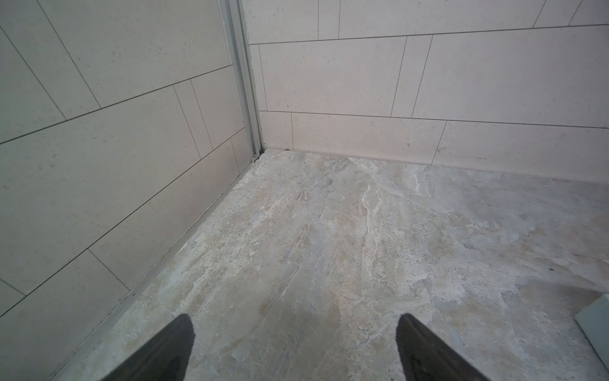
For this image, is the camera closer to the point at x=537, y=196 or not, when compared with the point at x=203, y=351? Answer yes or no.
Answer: no
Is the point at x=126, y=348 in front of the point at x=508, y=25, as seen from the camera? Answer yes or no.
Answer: yes
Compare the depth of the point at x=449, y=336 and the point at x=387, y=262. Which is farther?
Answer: the point at x=387, y=262
